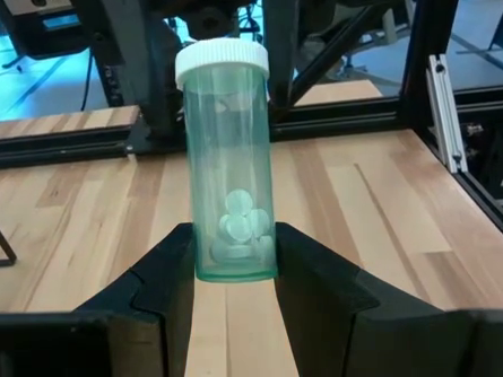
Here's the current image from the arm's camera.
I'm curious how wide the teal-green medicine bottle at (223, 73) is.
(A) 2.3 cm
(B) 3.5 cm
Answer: A
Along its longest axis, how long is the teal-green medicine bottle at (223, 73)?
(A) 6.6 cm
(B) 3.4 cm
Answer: A
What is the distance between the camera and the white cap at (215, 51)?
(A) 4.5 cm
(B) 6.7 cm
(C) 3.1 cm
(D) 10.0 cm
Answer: D
